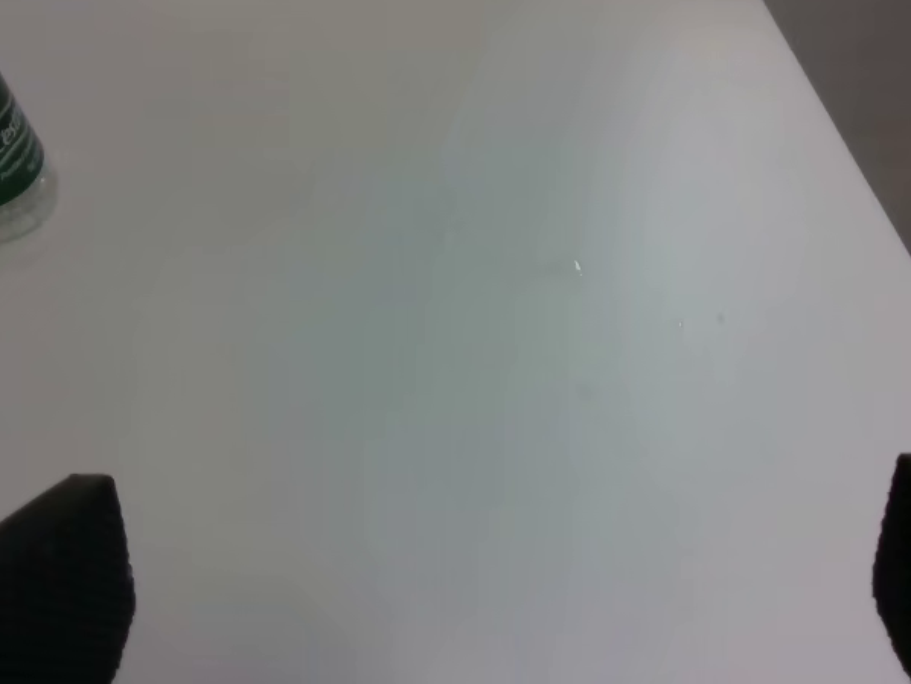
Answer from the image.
> Looking at this frame, how far are the fingertips from the bottle at (25, 177), in inches? Just the number.
16.3
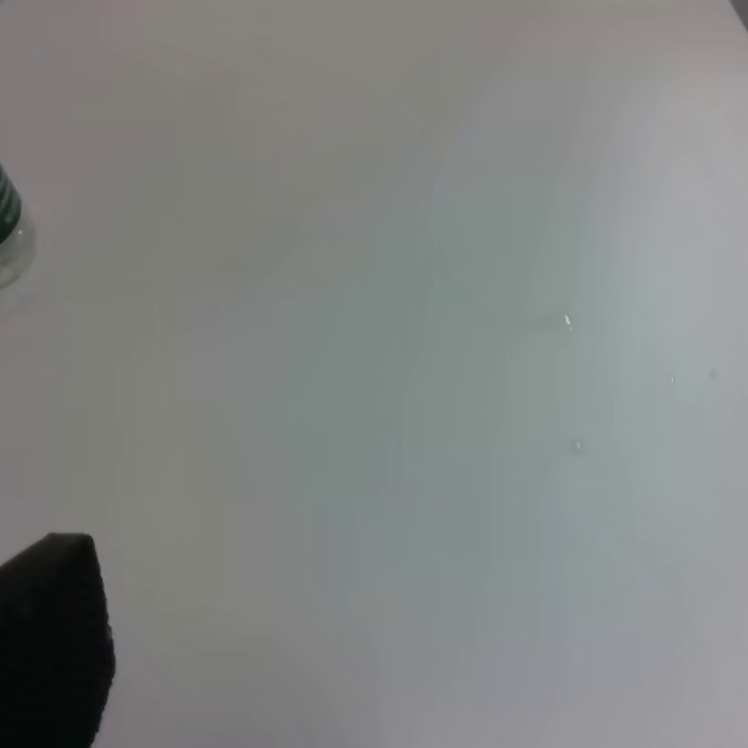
> Looking at this frame, how far are the fingertips from the bottle, in inches? Just the number.
16.3
